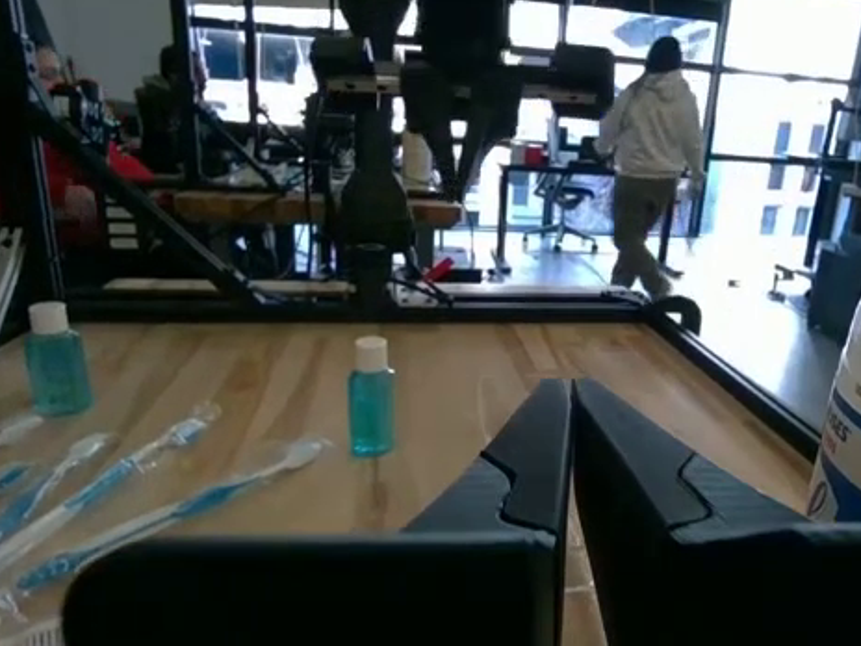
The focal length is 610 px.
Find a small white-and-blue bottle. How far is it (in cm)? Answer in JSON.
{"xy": [56, 366], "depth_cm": 47.0}
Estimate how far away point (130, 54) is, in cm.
335.2
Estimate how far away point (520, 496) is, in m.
0.06
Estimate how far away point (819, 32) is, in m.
4.71
